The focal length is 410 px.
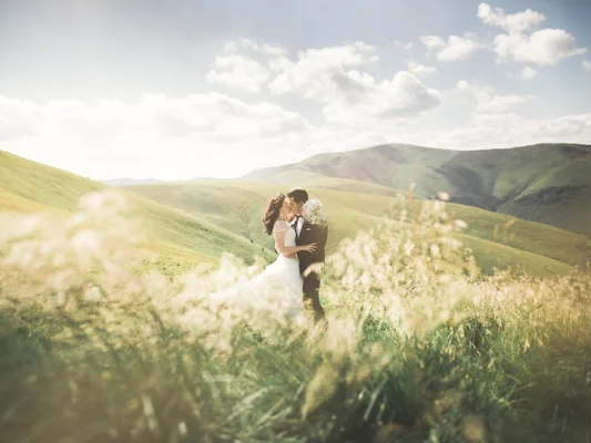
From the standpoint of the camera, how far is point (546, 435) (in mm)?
3297

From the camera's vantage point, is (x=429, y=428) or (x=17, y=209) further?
(x=17, y=209)

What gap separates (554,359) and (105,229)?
5.18 meters

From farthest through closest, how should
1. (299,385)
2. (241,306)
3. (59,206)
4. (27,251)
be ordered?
(59,206), (241,306), (27,251), (299,385)

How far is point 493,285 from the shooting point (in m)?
6.74

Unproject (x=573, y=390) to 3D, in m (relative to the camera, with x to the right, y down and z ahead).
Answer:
(2.54, 1.54, 3.76)

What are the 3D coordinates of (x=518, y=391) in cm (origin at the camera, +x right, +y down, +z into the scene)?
(213, 163, 394)

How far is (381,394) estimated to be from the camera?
3391mm

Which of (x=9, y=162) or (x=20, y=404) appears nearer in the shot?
(x=20, y=404)

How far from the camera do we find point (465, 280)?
6.10 metres

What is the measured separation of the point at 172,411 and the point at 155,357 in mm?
558

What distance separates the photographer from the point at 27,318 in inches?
397

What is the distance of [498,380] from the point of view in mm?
4010

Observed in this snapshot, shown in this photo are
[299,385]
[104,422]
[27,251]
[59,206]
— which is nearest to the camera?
[104,422]

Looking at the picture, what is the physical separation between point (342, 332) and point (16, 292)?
3557 millimetres

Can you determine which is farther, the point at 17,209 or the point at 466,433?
the point at 17,209

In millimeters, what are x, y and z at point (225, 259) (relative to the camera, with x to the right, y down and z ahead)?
(-970, 535, 5758)

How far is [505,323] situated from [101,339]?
4.87m

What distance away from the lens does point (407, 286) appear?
20.3ft

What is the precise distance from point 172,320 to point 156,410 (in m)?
1.21

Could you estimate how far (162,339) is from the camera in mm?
3856

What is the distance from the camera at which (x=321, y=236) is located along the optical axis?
8443 mm

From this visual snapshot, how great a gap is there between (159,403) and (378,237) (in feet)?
17.2
